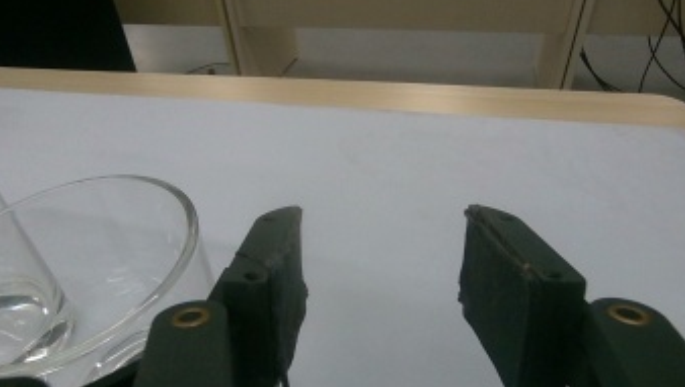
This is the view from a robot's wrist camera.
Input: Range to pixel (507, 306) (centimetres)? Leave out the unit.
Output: 7.8
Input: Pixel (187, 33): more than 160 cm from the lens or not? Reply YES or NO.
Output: YES.
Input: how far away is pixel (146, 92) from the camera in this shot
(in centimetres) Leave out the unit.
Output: 45.8
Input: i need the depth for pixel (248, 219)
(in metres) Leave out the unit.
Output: 0.256
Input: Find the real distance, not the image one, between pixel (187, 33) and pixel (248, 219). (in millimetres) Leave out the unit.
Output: 2789
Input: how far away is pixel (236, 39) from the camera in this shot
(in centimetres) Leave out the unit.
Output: 171.7
